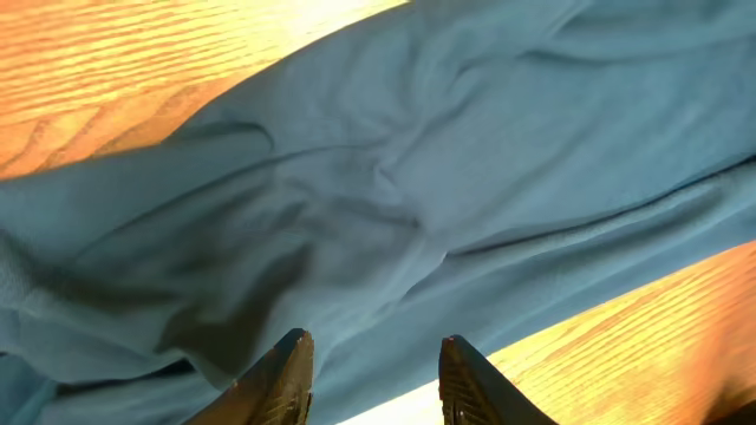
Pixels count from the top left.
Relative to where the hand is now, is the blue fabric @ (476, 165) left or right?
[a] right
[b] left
[a] right
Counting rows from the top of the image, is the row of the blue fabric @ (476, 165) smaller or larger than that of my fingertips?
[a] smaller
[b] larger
[a] smaller
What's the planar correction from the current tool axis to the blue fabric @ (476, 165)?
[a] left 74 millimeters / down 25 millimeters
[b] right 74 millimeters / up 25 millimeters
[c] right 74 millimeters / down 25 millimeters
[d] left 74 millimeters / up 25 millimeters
[c] right 74 millimeters / down 25 millimeters
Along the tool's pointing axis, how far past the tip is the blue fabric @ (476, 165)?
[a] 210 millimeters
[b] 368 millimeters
[a] 210 millimeters
